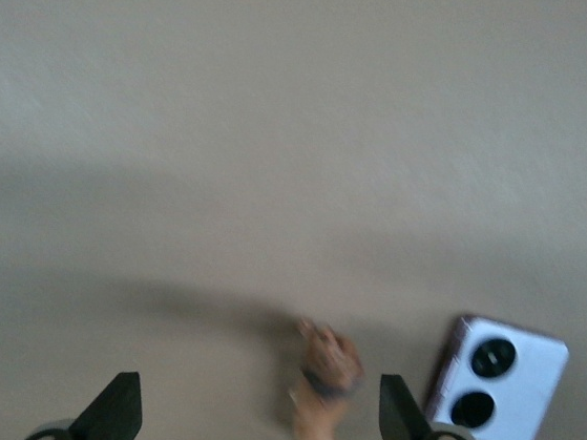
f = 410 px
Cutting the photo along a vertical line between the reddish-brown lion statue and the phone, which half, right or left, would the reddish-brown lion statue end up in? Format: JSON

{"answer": "left"}

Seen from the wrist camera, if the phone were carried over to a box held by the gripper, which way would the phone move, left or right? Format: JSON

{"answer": "left"}

